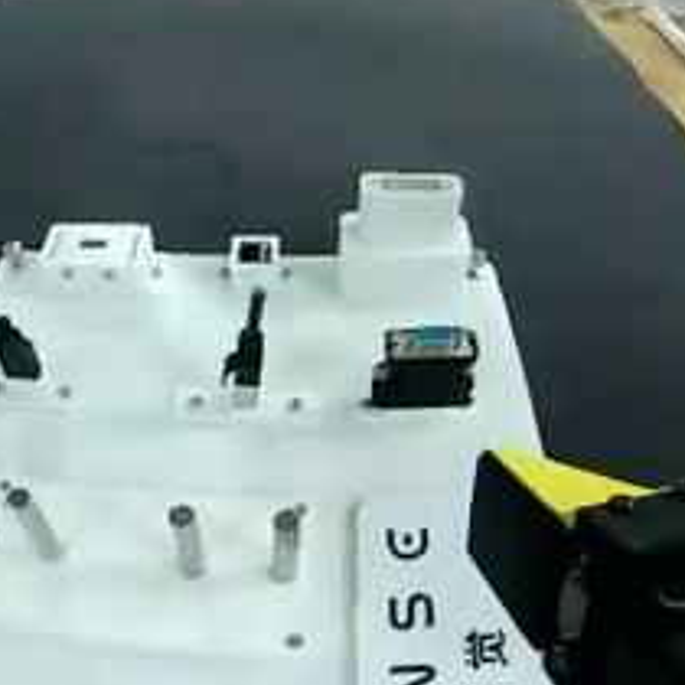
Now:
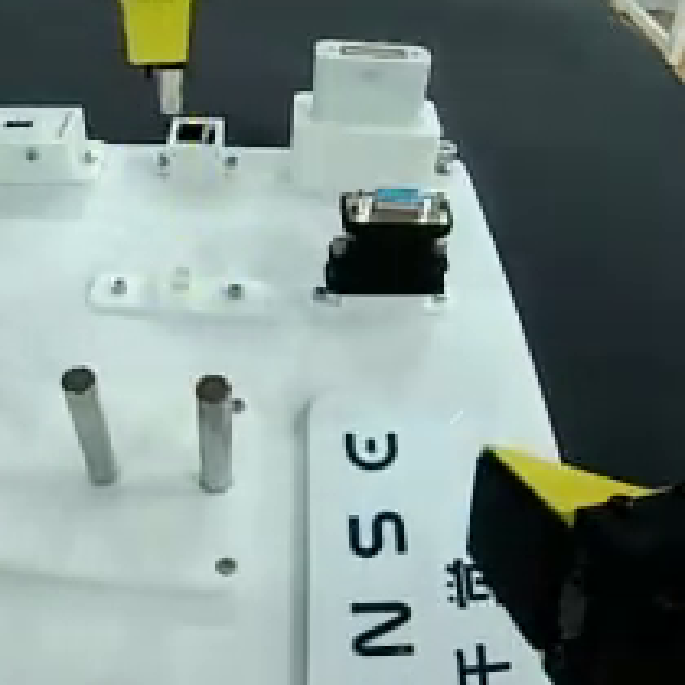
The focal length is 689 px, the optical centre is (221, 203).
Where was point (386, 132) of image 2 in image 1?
[423, 253]
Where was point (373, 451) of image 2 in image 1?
[409, 544]
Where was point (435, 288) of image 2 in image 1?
[463, 401]
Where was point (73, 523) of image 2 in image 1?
[172, 609]
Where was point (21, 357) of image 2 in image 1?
[115, 468]
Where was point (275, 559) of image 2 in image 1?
[330, 632]
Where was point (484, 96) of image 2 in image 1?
[511, 185]
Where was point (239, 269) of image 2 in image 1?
[297, 381]
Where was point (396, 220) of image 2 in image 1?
[430, 354]
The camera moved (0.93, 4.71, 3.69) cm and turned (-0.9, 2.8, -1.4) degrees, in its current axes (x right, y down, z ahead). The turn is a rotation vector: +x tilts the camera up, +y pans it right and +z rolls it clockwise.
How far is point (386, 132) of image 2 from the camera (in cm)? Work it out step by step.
Same point in image 1: (423, 253)
Lens distortion: small
Without the rotation = (423, 253) rotated by (0.9, -2.8, 1.4) degrees = (386, 246)
Disparity in y = 246 − 132 = 114 px
Pixels from centre = 246 − 203 = 43 px
Depth = (focal length × move down − pixels from centre × move ahead) / disparity = (689 × 4.71 − 43 × 3.69) / 114 = (3245.19 − 158.67) / 114 = 3086.52 / 114 = 27.1 cm
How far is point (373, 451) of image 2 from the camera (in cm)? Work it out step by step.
Same point in image 1: (409, 544)
Lens distortion: too large to triangulate
Depth by eye ≈ 17.9 cm
